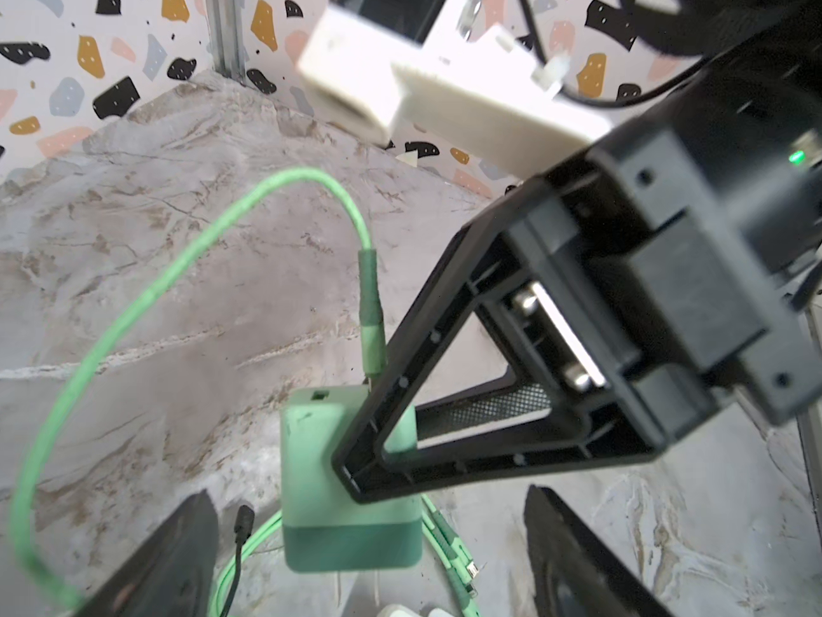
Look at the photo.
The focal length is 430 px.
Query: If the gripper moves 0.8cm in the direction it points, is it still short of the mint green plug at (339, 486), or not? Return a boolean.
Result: True
